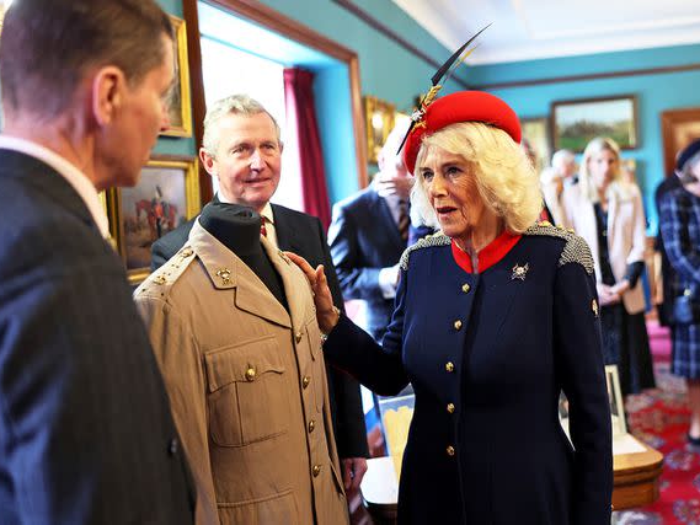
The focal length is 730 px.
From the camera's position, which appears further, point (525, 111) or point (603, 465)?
point (525, 111)

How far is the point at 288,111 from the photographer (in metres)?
5.76

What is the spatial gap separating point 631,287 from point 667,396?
7.56 feet

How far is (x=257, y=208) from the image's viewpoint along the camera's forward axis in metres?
2.32

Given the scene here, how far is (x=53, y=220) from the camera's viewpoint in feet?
2.83

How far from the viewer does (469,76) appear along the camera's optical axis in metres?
11.6

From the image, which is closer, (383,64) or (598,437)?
(598,437)

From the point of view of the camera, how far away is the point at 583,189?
189 inches

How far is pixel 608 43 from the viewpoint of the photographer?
431 inches

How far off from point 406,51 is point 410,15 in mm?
464

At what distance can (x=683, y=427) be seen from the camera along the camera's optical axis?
548cm

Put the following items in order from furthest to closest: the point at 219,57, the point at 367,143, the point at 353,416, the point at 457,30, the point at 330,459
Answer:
the point at 457,30, the point at 367,143, the point at 219,57, the point at 353,416, the point at 330,459

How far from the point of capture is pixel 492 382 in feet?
5.50

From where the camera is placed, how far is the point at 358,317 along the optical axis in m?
4.34

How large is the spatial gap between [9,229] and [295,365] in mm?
749

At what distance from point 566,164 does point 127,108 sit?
221 inches

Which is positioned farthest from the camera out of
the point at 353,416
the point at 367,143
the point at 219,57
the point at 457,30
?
the point at 457,30

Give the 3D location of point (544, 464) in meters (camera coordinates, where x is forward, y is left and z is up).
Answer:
(1.66, -0.44, -0.46)

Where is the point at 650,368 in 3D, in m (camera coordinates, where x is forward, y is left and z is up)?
(4.71, -1.93, -0.68)

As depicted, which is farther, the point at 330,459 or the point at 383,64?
the point at 383,64

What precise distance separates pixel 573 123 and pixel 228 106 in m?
9.79

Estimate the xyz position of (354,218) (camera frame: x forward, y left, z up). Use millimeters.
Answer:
(3402, -23, 205)

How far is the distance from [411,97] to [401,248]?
4757mm
